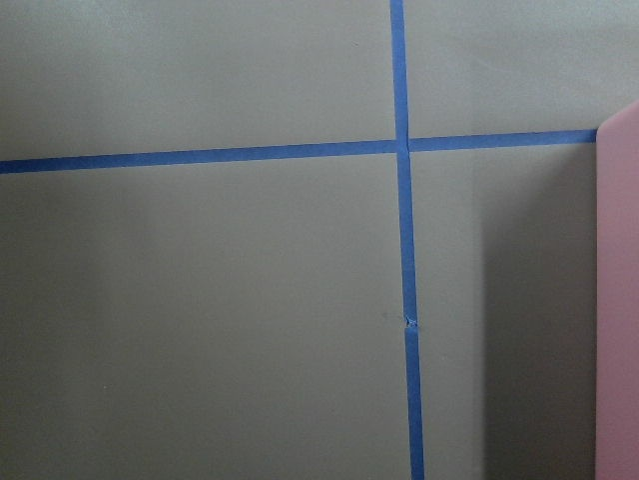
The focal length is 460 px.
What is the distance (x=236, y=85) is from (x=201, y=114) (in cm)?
3.5

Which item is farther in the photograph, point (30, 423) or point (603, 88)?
point (30, 423)

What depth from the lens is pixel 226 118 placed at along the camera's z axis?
358 mm

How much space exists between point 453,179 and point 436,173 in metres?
0.013

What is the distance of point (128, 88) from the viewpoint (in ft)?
1.184

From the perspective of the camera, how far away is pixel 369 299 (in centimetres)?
35.4

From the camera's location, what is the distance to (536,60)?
0.346 meters

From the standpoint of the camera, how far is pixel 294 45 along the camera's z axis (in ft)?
1.164

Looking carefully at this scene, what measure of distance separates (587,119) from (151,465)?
426 millimetres

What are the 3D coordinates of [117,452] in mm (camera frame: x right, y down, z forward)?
(-160, 165, 365)

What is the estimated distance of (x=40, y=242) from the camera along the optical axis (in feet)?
1.198

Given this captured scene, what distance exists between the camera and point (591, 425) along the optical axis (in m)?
0.347

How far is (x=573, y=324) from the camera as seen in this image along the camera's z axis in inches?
13.66

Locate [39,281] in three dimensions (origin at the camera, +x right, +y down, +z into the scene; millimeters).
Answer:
(-221, 31, 365)

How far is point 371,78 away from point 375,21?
43 mm

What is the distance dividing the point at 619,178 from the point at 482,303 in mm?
125

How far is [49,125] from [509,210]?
14.23 inches

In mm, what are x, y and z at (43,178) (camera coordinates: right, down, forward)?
(-217, -50, 364)

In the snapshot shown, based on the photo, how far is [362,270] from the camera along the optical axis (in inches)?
13.95
